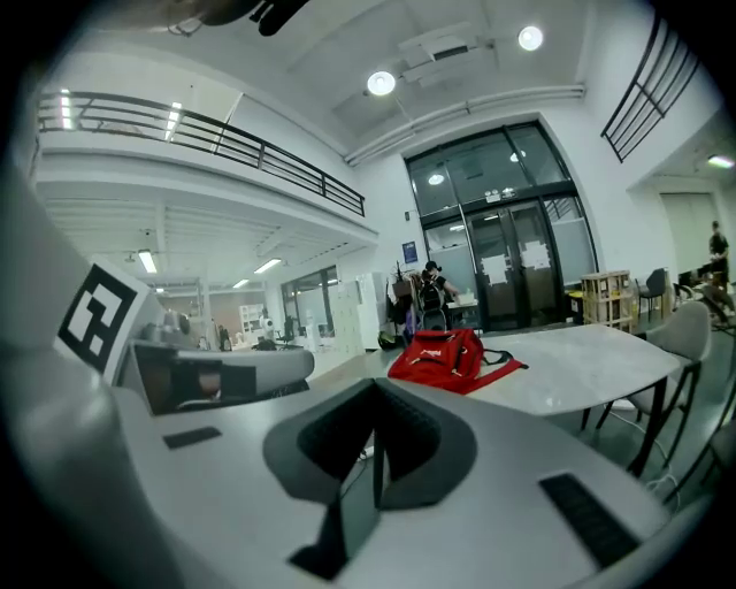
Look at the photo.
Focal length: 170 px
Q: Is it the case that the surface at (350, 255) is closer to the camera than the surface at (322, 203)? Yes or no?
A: no
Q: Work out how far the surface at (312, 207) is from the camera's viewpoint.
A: 2.38 m
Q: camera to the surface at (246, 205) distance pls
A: 1.59 m
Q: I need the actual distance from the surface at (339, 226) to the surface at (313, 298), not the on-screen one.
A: 2.89 m
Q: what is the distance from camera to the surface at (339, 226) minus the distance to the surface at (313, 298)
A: -2.22 m
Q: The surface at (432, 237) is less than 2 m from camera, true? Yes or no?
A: no
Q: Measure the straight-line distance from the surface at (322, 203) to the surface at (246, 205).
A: 1.16 m
